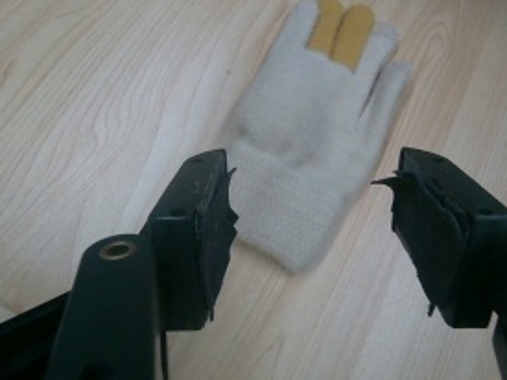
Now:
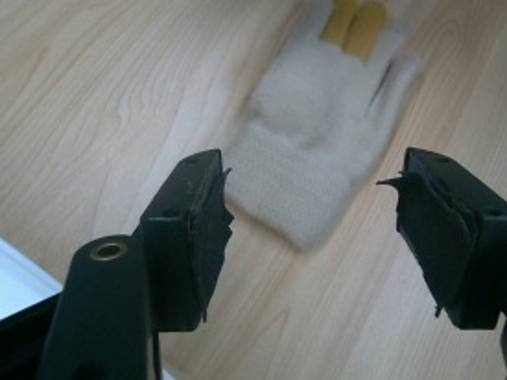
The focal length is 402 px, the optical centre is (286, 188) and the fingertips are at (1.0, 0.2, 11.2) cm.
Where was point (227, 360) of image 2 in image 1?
out of view
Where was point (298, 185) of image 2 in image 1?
[289, 206]
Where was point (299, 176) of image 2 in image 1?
[290, 196]
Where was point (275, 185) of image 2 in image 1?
[265, 207]
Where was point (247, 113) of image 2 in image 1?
[233, 130]
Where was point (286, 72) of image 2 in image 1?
[272, 85]
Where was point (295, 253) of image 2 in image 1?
[288, 277]
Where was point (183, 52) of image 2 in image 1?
[162, 63]
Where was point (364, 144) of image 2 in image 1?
[355, 159]
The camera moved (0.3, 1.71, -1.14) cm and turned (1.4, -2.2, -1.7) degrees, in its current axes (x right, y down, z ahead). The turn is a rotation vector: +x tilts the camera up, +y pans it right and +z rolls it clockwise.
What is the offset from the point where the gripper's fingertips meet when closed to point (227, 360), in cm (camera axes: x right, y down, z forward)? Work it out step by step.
Match in image 1: out of view, so can't triangulate
Estimated depth ≈ 21.2 cm
Right of the camera = (x - centre x) × depth / focal length = (227 - 286) × 21.2 / 402 = -3.1 cm
Down from the camera = (y - centre y) × depth / focal length = (360 - 188) × 21.2 / 402 = 9.1 cm
From the fingertips = (right, down, depth) - fingertips = (-3.1, 9.1, 21.2) - (1.0, 0.2, 11.2) = (-4.1, 8.9, 10.0) cm
Would closing now pinch that exact spot? no
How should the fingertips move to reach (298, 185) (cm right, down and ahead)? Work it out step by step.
Match in image 1: (289, 206)
Lens distortion: small
With the camera's turn undone = (289, 206) rotated by (-1.4, 2.2, 1.7) degrees = (304, 216)
Parallax in y = 216 - 185 = 31 px
Pixels from centre = 216 - 188 = 28 px
Depth = (focal length × move down - pixels from centre × move ahead) / parallax = (402 × 1.71 - 28 × (-1.14)) / 31 = (687.42 - (-31.92)) / 31 = 719.34 / 31 = 23.2 cm
Right of the camera = (x - centre x) × depth / focal length = (298 - 286) × 23.2 / 402 = 0.7 cm
Down from the camera = (y - centre y) × depth / focal length = (185 - 188) × 23.2 / 402 = -0.2 cm
From the fingertips = (right, down, depth) - fingertips = (0.7, -0.2, 23.2) - (1.0, 0.2, 11.2) = (-0.3, -0.4, 12.0) cm
Would closing now pinch that exact spot? no
